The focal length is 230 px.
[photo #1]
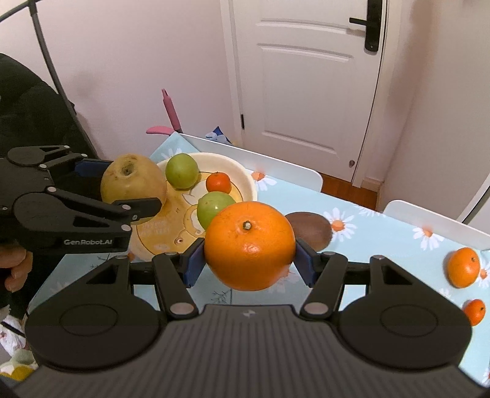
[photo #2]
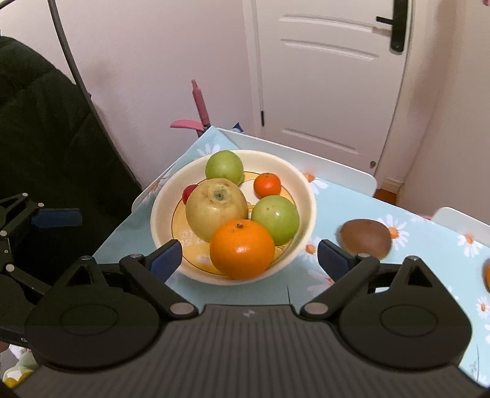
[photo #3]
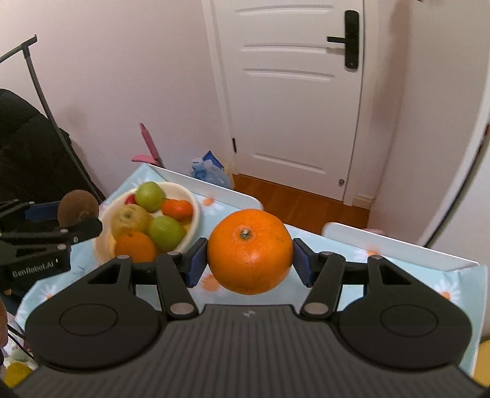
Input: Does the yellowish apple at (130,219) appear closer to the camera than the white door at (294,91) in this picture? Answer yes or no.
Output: Yes
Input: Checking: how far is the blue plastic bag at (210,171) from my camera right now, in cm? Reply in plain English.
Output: Judging by eye, the blue plastic bag at (210,171) is 105.2 centimeters from the camera.
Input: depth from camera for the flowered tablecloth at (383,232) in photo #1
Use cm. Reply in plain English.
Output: The distance from the camera to the flowered tablecloth at (383,232) in photo #1 is 27.8 centimeters.
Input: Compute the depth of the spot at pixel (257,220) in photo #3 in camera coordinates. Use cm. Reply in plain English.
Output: The spot at pixel (257,220) in photo #3 sits 12.6 centimeters from the camera.
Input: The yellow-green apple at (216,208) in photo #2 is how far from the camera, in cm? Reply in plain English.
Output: The yellow-green apple at (216,208) in photo #2 appears at a camera distance of 23.2 centimeters.
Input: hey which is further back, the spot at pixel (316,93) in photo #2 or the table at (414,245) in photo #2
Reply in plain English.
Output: Looking at the spot at pixel (316,93) in photo #2 and the table at (414,245) in photo #2, the one further back is the spot at pixel (316,93) in photo #2.
